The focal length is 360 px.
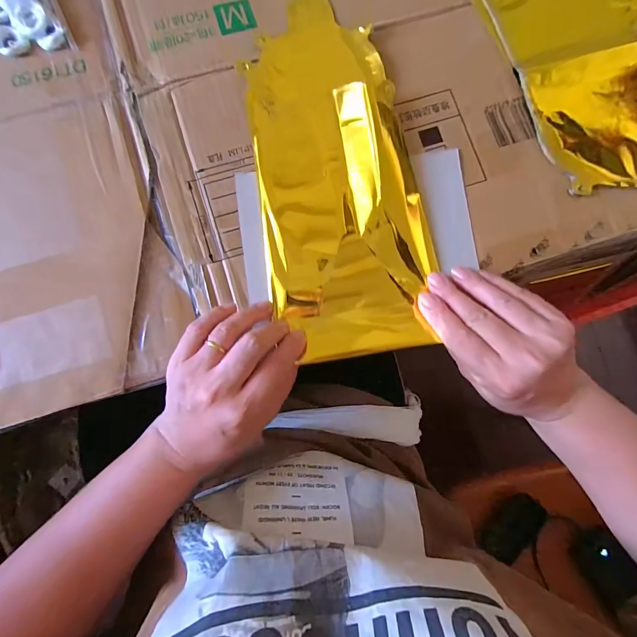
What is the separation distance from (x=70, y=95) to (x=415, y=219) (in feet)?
1.043

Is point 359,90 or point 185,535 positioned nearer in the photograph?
point 185,535

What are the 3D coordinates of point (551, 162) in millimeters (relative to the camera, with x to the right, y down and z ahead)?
(203, -138, 321)

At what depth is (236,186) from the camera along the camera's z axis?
0.292 meters

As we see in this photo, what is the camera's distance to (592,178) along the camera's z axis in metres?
0.318

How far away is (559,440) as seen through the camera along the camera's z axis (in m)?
0.299

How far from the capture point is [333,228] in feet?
0.966

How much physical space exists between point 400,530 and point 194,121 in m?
0.384

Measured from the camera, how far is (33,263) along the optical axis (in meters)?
0.266

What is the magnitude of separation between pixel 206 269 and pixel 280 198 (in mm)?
84

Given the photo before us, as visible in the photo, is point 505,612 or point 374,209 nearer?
point 505,612

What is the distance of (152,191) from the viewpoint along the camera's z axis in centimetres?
28.8

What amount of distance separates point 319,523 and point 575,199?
1.134ft

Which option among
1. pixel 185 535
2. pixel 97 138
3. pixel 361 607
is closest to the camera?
pixel 361 607

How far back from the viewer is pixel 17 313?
10.30 inches

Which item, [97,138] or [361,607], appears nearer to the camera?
[361,607]

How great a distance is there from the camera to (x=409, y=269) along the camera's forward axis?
0.300 m

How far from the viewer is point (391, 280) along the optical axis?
30.0 cm

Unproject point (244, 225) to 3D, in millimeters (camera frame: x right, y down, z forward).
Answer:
(-62, -78, 290)

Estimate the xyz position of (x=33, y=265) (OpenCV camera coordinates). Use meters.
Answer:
(-0.224, -0.043, 0.266)

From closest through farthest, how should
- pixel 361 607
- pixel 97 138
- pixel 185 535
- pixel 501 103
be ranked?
pixel 361 607
pixel 185 535
pixel 97 138
pixel 501 103

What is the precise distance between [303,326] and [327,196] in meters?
0.110

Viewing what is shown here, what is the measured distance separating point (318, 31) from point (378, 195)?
0.164 m
